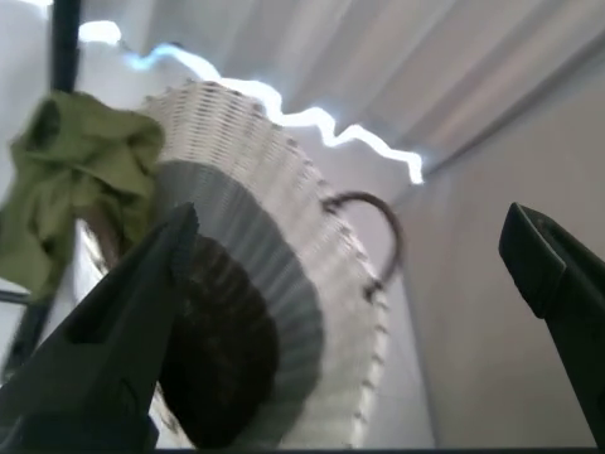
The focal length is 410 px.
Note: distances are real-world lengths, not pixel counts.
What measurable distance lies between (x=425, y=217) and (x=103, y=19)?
3.314ft

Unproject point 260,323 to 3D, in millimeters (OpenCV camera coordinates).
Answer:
(-80, 182, 774)

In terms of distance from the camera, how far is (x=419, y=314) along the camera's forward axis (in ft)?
3.701

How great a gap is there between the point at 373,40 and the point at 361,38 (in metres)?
0.035

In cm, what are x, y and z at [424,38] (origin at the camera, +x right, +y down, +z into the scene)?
(33.2, -51.4, 108.7)

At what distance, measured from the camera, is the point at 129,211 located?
37.8 centimetres

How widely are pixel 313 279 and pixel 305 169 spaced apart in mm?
176

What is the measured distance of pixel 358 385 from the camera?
1.539 feet

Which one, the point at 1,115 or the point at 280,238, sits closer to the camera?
the point at 280,238

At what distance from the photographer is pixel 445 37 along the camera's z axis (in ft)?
3.563

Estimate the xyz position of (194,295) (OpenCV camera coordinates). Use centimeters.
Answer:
(-21.4, 13.6, 81.9)

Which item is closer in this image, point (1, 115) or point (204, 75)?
point (1, 115)

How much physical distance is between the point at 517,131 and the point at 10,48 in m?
1.221

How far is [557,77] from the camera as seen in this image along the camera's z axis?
1.123 meters

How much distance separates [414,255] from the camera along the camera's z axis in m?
1.206

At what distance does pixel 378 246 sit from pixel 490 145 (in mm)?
425

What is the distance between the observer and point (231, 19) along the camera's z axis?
3.448 feet

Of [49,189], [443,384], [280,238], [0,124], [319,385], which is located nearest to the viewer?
[49,189]

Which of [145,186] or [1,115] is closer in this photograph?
[145,186]

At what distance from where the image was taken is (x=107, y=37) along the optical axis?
1.055 metres

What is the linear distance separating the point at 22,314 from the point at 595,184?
44.80 inches

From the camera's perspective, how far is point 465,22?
1048 mm

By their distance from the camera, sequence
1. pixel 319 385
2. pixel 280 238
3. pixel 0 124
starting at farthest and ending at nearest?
pixel 0 124
pixel 280 238
pixel 319 385
